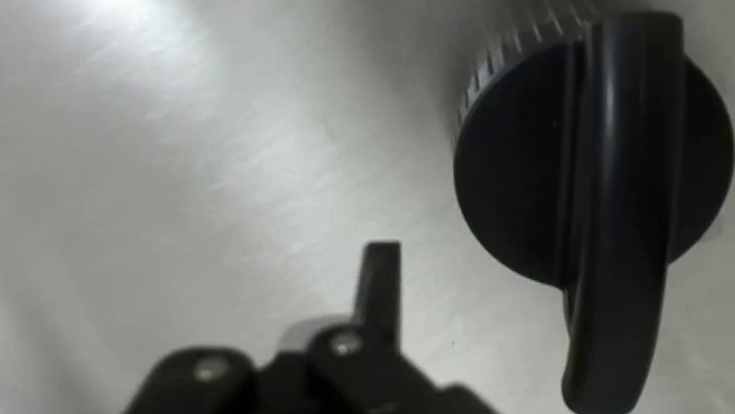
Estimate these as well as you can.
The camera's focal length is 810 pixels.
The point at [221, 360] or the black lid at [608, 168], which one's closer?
The point at [221, 360] is the nearer one.

